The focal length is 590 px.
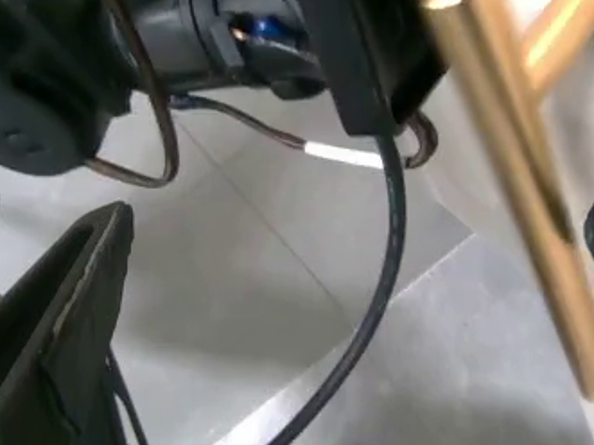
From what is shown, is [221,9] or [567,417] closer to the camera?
[221,9]

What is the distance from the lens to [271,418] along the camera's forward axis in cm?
92.8

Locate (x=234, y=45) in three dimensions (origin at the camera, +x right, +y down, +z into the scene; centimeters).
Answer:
(-2.1, -6.0, 20.3)

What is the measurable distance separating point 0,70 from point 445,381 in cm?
73.5

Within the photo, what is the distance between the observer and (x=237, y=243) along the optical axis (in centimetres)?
72.8

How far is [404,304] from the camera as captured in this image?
0.925m

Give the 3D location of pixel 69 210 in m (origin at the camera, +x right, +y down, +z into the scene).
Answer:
(-0.243, -0.012, 0.635)

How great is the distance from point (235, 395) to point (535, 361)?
0.432 metres

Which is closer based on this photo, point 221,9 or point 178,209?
point 221,9

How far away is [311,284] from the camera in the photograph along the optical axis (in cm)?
81.0

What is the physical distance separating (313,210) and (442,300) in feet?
0.920

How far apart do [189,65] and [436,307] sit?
29.19 inches

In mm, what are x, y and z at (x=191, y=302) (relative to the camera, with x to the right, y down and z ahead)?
(-134, 103, 755)

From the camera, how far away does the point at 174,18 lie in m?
0.205

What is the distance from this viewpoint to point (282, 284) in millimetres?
791

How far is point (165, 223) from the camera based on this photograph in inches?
26.69

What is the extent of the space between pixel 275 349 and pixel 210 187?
11.64 inches

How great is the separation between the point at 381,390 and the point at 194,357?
288mm

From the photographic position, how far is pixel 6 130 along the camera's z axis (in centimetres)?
24.4

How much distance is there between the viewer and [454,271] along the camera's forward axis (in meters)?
0.896
